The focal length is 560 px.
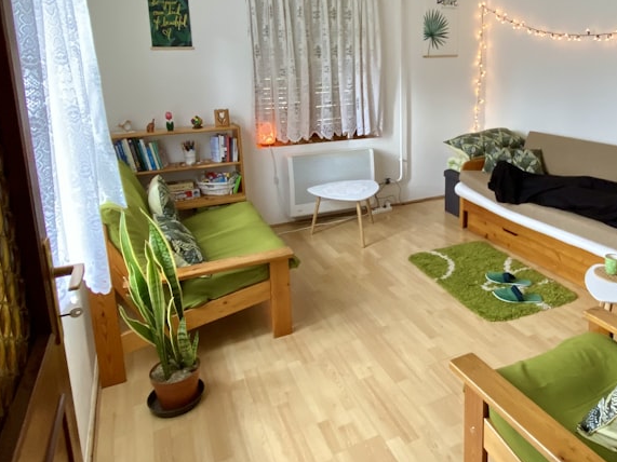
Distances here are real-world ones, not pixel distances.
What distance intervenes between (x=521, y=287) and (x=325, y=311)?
1.22 m

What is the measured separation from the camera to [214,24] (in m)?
4.34

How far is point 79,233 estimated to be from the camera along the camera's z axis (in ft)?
6.95

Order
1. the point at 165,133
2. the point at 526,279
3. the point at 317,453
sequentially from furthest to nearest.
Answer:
1. the point at 165,133
2. the point at 526,279
3. the point at 317,453

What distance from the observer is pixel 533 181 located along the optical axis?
12.6 ft

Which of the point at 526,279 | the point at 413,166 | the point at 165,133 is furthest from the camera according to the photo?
the point at 413,166

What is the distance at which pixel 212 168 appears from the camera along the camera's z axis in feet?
14.9

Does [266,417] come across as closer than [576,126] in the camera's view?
Yes

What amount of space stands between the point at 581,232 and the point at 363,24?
8.34ft

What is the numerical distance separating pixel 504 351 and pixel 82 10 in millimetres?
2491

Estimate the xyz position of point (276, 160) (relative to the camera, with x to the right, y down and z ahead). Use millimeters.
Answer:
(-250, -590, 4767)

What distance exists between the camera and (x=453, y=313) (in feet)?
10.2

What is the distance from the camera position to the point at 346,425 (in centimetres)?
226

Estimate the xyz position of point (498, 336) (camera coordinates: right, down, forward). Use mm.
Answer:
(995, 552, 2822)

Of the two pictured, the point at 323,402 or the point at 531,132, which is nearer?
the point at 323,402

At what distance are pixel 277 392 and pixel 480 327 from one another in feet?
3.75

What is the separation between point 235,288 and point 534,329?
1.57 metres

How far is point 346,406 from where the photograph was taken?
7.84ft

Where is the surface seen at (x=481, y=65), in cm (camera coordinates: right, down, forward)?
(168, -162, 526)

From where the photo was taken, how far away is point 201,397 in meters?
2.54

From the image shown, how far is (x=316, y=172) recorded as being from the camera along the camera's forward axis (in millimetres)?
4810

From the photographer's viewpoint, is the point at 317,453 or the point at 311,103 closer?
the point at 317,453

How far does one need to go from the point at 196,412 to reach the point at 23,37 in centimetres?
157
